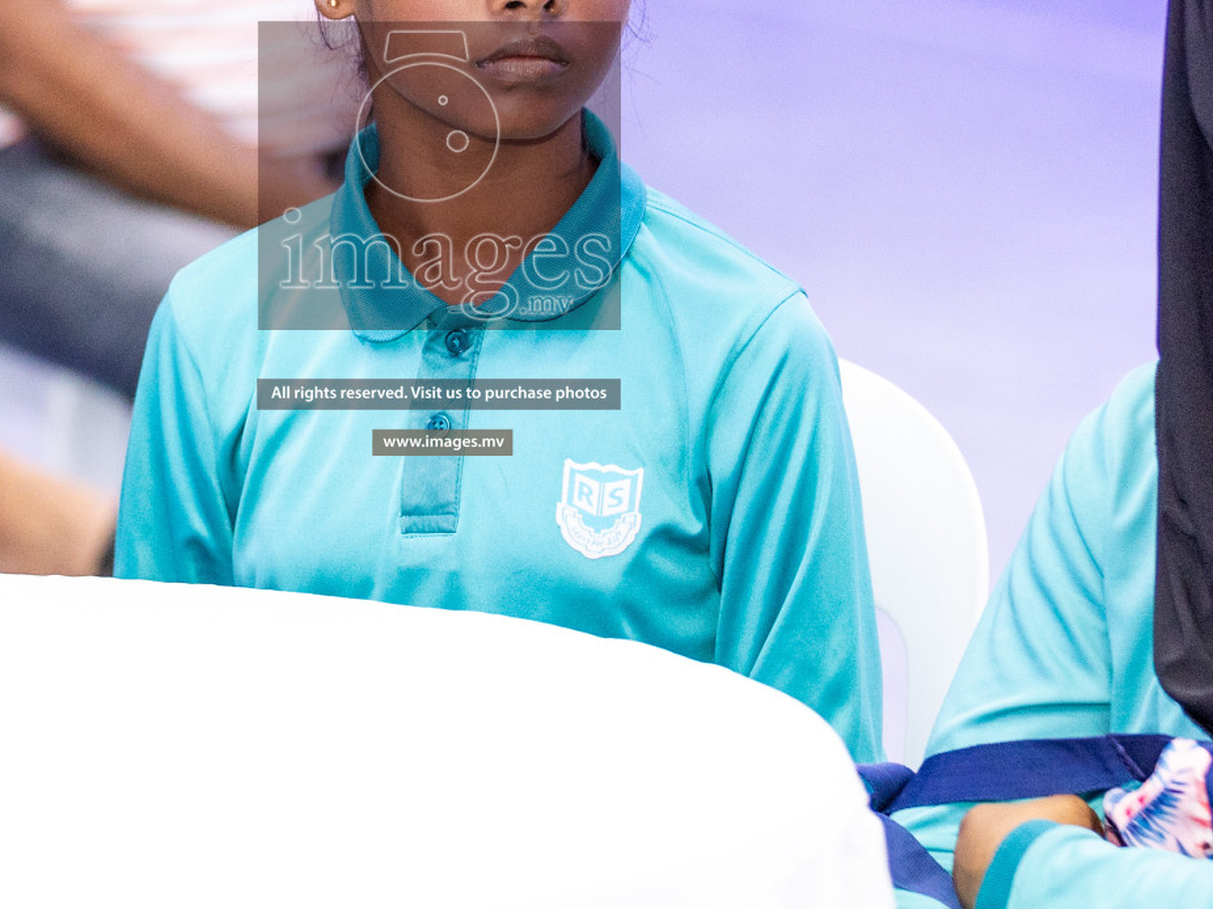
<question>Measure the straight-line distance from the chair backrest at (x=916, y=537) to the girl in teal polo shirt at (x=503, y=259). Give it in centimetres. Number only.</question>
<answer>28.7</answer>
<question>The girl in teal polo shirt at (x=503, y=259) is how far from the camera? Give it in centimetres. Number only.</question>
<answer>164.2</answer>
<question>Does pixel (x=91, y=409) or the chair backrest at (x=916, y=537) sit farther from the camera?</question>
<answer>pixel (x=91, y=409)</answer>
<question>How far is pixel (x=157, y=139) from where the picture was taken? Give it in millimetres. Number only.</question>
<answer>2228</answer>
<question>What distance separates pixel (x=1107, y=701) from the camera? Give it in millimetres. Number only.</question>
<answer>1512</answer>
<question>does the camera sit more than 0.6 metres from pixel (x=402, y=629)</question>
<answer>Yes</answer>
